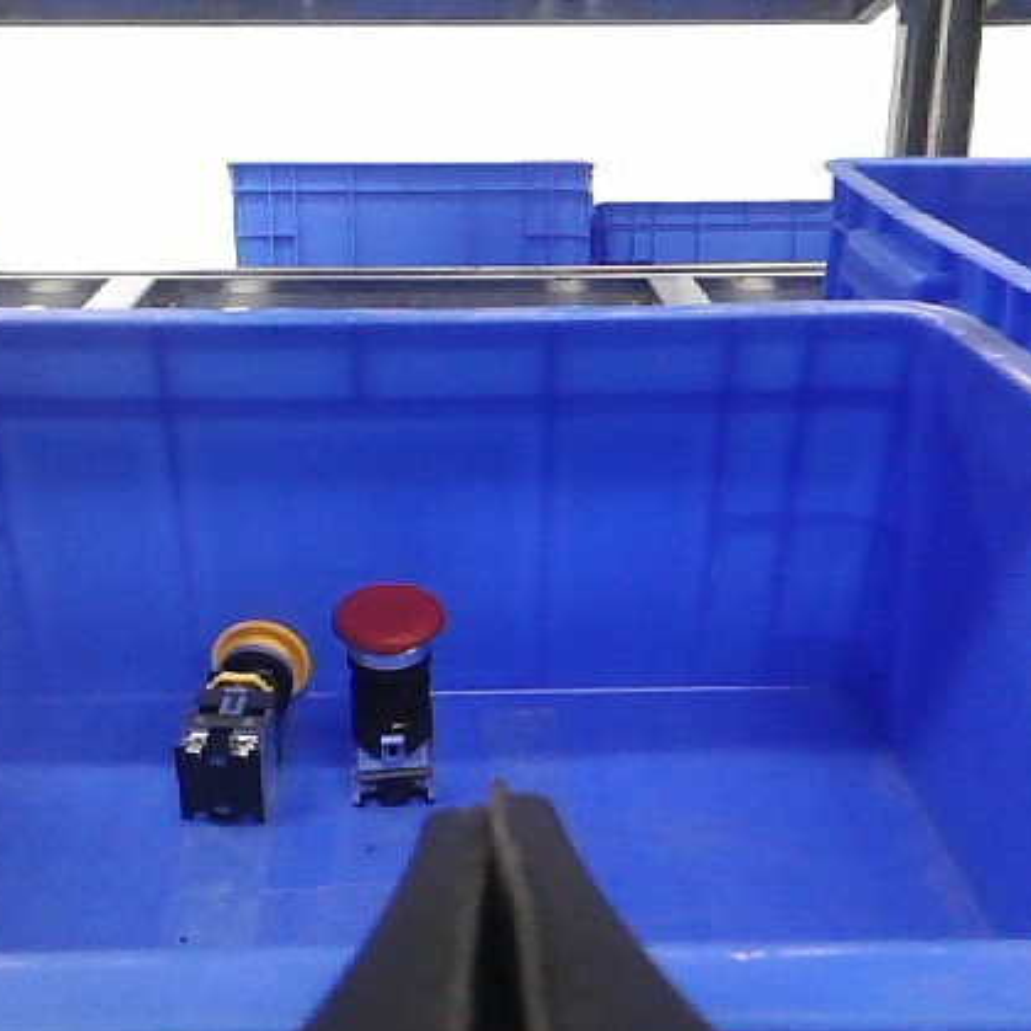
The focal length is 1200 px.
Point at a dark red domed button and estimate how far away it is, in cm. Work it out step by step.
Position in the image: (387, 621)
Edges: (333, 621), (446, 621)
Apparent span = 446 - 333 = 113 px
Actual span ~ 3.7 cm
Depth = focal length * actual span / apparent span = 1200 * 3.7 / 113 = 39.3 cm
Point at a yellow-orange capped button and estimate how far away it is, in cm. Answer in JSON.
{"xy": [257, 636], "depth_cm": 45.1}
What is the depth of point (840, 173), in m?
0.626
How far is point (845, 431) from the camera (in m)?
0.422
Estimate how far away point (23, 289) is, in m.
0.925
